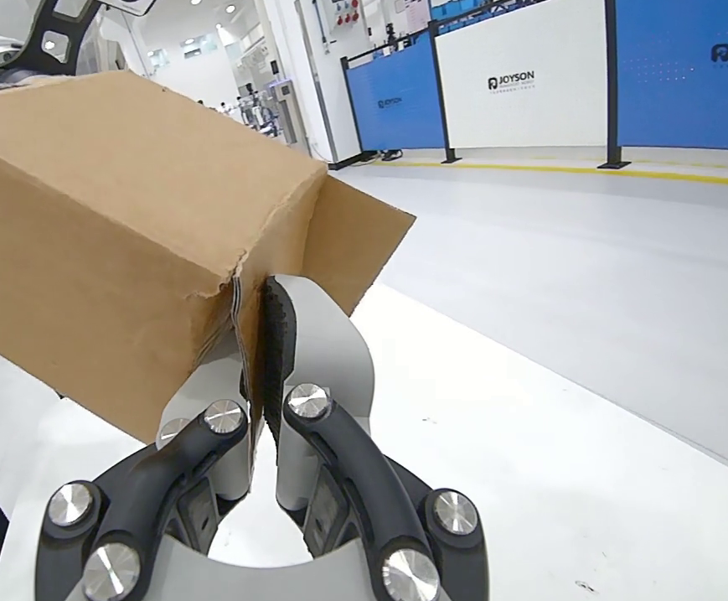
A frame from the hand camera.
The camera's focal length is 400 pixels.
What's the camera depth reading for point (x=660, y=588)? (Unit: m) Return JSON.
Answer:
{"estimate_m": 0.27}
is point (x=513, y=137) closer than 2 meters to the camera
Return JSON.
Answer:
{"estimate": false}
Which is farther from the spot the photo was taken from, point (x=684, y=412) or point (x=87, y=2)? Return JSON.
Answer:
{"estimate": "point (x=684, y=412)"}
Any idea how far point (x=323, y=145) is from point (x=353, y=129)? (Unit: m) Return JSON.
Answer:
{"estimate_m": 0.37}
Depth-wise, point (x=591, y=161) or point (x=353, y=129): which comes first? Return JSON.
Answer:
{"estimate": "point (x=591, y=161)"}
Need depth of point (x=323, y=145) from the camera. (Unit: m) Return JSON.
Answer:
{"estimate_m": 4.51}
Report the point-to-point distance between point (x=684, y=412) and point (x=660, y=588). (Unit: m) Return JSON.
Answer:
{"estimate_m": 1.21}
